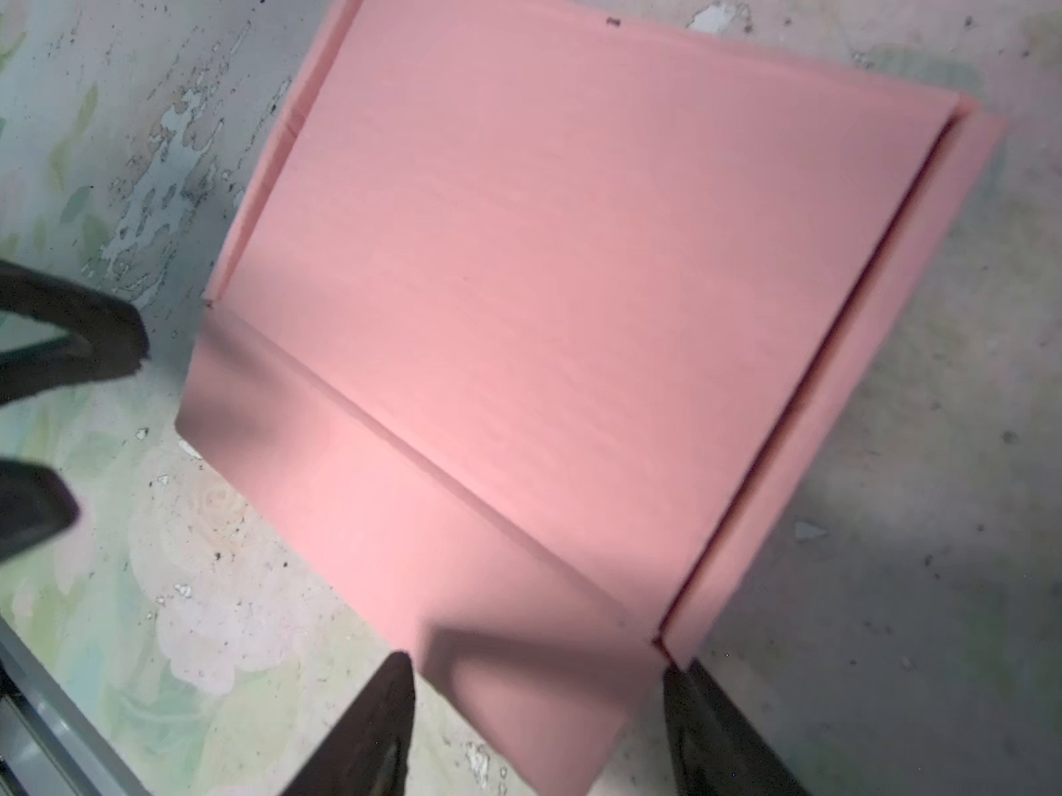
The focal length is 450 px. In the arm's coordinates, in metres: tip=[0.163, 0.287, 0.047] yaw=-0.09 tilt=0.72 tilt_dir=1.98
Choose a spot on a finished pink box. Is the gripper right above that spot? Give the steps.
Finished pink box: pixel (585, 236)
Where the gripper would land: (527, 674)
Gap right in the picture: about 0.016 m
Gap up in the picture: about 0.085 m
Picture right, in the arm's axes = (cos(yaw), sin(yaw)) = (cos(-0.09), sin(-0.09)) = (0.996, -0.090)
Picture up, in the arm's axes = (-sin(yaw), cos(yaw)) = (0.090, 0.996)
Move = gap right * picture right + gap up * picture up = 0.016 * (0.996, -0.090) + 0.085 * (0.090, 0.996) = (0.024, 0.083) m
New position = tip + move = (0.163, 0.287) + (0.024, 0.083) = (0.187, 0.370) m
Length of the move = sqrt(0.024^2 + 0.083^2) = 0.086 m
Lined up (within 0.02 m)? 0.086 >= 0.02, so no
